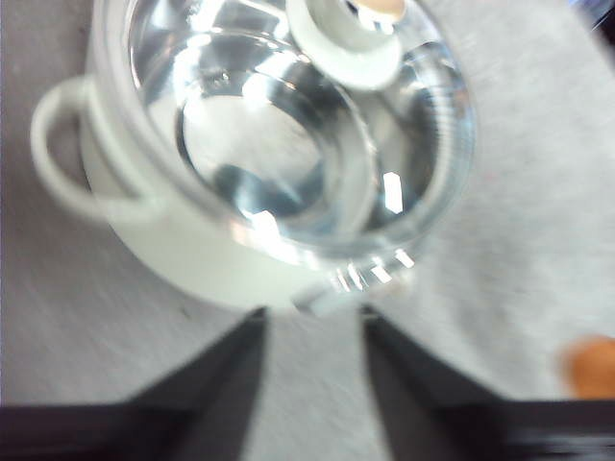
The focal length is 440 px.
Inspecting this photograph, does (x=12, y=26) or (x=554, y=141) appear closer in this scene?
(x=12, y=26)

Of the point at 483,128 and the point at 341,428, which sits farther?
the point at 483,128

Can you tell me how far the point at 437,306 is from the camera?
0.42 metres

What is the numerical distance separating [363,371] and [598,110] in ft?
1.93

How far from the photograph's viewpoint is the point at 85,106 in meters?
0.22

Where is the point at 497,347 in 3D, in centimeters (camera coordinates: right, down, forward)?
(17.9, 11.4, 43.0)

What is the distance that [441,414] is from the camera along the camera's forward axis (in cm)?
7.4

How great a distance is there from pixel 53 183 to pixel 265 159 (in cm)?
20.2

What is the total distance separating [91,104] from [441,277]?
0.34 meters

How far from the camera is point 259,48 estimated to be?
1.152ft

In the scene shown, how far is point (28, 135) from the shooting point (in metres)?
0.31

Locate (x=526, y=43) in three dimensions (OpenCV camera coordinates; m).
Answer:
(0.315, -0.280, 0.653)

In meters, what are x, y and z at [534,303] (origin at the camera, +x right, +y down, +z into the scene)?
(0.236, 0.078, 0.471)

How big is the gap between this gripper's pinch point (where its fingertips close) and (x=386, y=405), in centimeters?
3.5

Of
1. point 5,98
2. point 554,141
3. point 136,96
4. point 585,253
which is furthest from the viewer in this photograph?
point 554,141

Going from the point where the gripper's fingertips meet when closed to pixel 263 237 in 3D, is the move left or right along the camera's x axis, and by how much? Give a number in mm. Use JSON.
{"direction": "left", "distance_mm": 24}

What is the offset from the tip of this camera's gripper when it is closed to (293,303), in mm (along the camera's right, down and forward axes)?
(-14, 21, 150)

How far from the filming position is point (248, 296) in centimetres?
27.2

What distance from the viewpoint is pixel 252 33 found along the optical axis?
0.34 m

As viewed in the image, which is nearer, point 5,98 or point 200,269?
point 200,269

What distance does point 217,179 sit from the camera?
0.35 metres

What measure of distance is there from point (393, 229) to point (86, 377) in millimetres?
215

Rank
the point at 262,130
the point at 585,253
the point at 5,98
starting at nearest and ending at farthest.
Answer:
the point at 5,98 → the point at 262,130 → the point at 585,253

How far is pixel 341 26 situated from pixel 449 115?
0.445ft

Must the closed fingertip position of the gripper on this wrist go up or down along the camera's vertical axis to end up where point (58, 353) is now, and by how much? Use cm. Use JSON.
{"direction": "down", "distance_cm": 5.1}

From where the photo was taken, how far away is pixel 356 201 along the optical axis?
36.4 cm

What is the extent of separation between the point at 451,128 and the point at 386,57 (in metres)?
0.10
